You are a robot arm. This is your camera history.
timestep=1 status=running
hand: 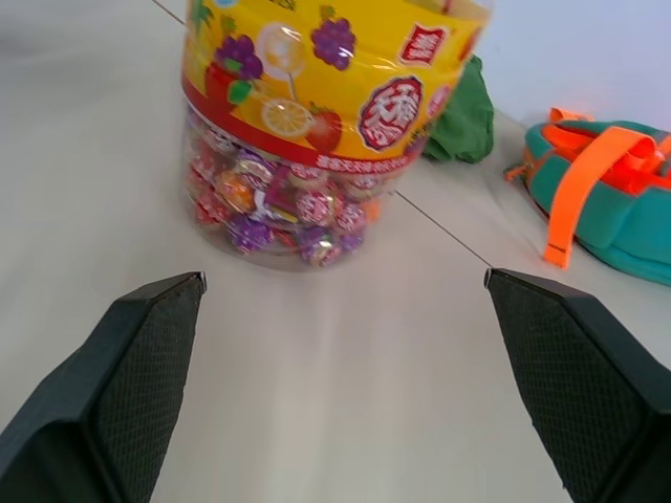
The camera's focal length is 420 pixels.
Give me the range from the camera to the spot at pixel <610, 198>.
Seen from the camera, the spot at pixel <610, 198> lies at a depth of 35.3 cm.
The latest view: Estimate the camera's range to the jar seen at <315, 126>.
The jar seen at <315, 126> is at a depth of 18.1 cm.
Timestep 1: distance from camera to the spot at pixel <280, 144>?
The distance from the camera to the spot at pixel <280, 144> is 18.9 cm.
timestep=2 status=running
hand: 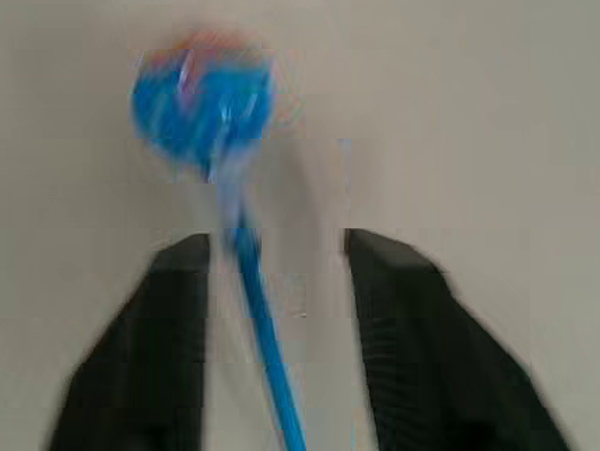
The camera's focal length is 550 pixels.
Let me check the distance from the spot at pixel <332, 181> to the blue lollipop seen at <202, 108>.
The estimated distance from the blue lollipop seen at <202, 108> to the spot at pixel <332, 181> is 3.6 cm.
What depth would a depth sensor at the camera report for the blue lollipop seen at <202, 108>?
The camera is separated from the blue lollipop seen at <202, 108> by 10.3 cm.
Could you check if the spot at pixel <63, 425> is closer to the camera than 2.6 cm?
no
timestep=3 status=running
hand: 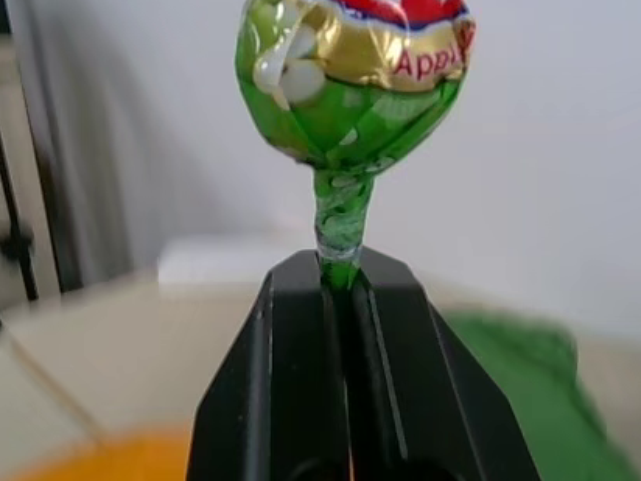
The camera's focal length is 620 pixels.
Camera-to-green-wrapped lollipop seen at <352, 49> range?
The camera's distance to the green-wrapped lollipop seen at <352, 49> comes out to 7.1 cm.
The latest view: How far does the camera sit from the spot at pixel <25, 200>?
In camera coordinates, the spot at pixel <25, 200> has a depth of 100.0 cm.
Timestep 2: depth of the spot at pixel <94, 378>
As far as I can tell, the spot at pixel <94, 378> is 6.6 cm from the camera.
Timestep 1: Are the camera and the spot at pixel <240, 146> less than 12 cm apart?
no
